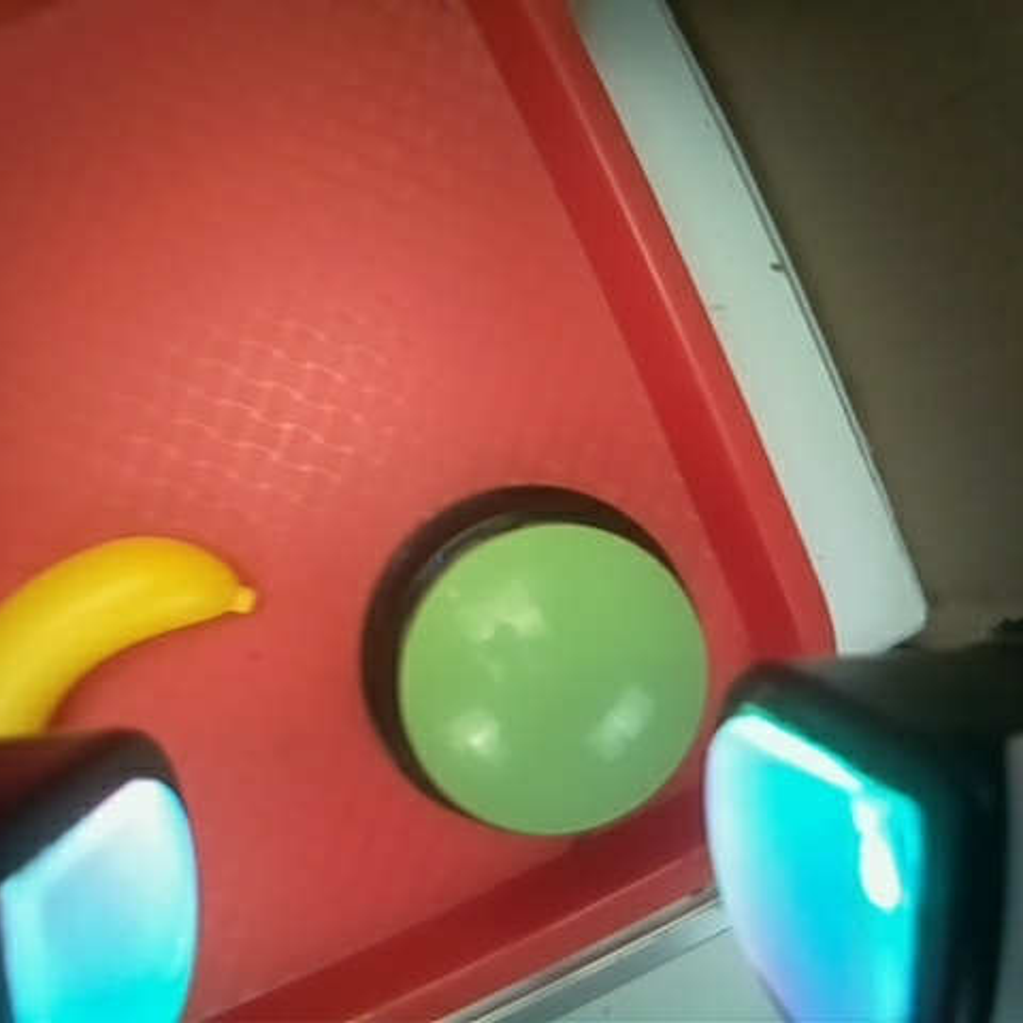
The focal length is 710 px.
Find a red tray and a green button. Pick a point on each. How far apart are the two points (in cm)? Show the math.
Red tray: at (288, 275), depth ≈ 17.5 cm
Green button: at (553, 659), depth ≈ 15.2 cm
Gap in the image plane ≈ 11.1 cm
Depth gap = 17.5 − 15.2 = 2.3 cm
Distance = √(gap in the image plane² + depth gap²) = √(11.1² + 2.3²) = 11.3 cm
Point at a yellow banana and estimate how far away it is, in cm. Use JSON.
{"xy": [122, 591], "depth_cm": 15.4}
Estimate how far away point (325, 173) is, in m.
0.176
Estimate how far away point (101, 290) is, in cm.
16.8
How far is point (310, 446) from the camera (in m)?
0.177
